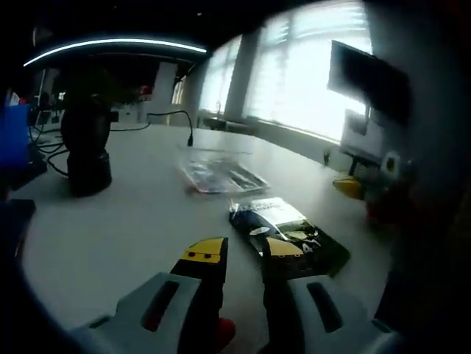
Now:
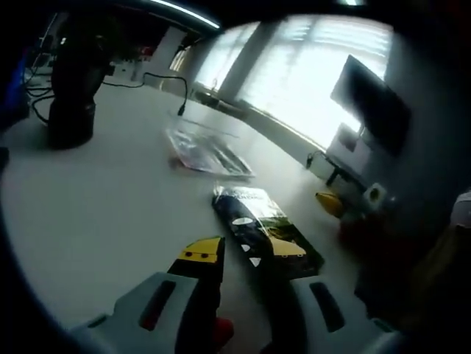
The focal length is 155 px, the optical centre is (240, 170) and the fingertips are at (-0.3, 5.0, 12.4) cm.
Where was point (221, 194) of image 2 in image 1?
[238, 210]
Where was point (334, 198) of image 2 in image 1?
[352, 181]
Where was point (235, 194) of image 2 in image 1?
[250, 207]
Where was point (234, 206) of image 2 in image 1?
[250, 218]
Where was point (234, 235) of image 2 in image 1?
[252, 245]
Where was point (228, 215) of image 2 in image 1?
[245, 228]
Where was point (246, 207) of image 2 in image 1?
[262, 217]
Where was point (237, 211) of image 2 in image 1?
[254, 222]
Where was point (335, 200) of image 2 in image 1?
[353, 182]
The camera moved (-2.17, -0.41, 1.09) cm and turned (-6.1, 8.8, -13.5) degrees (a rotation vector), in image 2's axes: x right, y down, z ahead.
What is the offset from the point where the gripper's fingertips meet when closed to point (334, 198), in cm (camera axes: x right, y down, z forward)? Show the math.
Same point in image 1: (352, 181)
Lens distortion: too large to triangulate
Depth: about 24.8 cm
Right of the camera: about 17.6 cm
Down from the camera: about 5.3 cm
Offset = (right, down, depth) - fingertips = (17.6, 5.3, 24.8) - (-0.3, 5.0, 12.4) = (17.9, 0.3, 12.4) cm
Would the fingertips close on that exact spot? no
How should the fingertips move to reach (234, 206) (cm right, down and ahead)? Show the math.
Same point in image 1: (250, 218)
Lens distortion: small
With the camera's turn undone = (250, 218) rotated by (6.1, -8.8, 13.5) degrees = (217, 199)
Shift in x = 217 - 234 = -17 px
Pixels from centre = 217 - 240 = -23 px
Depth = (focal length * move right - pixels from centre * move ahead) / shift = (155 * (-2.17) - (-23) * 1.09) / (-17) = (-336.35 - (-25.07)) / (-17) = -311.28 / (-17) = 18.3 cm
Right of the camera = (x - centre x) * depth / focal length = (234 - 240) * 18.3 / 155 = -0.7 cm
Down from the camera = (y - centre y) * depth / focal length = (206 - 170) * 18.3 / 155 = 4.3 cm
Offset = (right, down, depth) - fingertips = (-0.7, 4.3, 18.3) - (-0.3, 5.0, 12.4) = (-0.4, -0.7, 5.9) cm
Would the fingertips close on that exact spot? no
